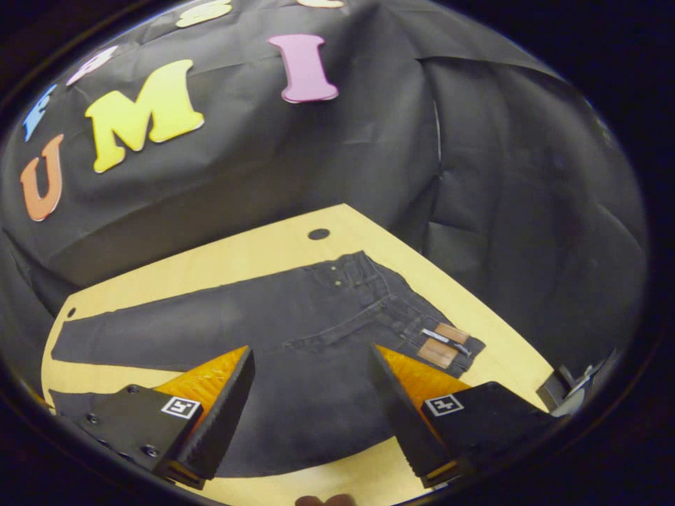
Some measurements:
the waist at (413,316) vs pixel (436,386) farther: waist at (413,316)
depth to pixel (328,106) (cm): 50.5
shallower of pixel (273,191) and pixel (343,398): pixel (343,398)
depth of pixel (362,247) (cm): 47.9
pixel (260,239) distance to camera (cm): 57.3
Distance (pixel (260,239), the waist at (413,316)) (cm): 44.6
depth of pixel (175,204) (cm): 47.0
